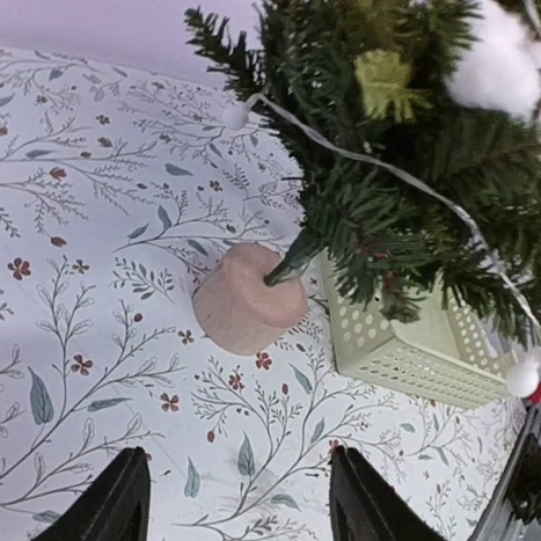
left or right from the jaws to the tree at x=382, y=248:
right
TCP to the basket at x=439, y=358 along tool axis (cm):
19.3
approach-axis distance from fingertips to the tree at x=382, y=248 (cm):
8.3
the basket at x=439, y=358 left-right offset from the fingertips (cm):
right by 18.2
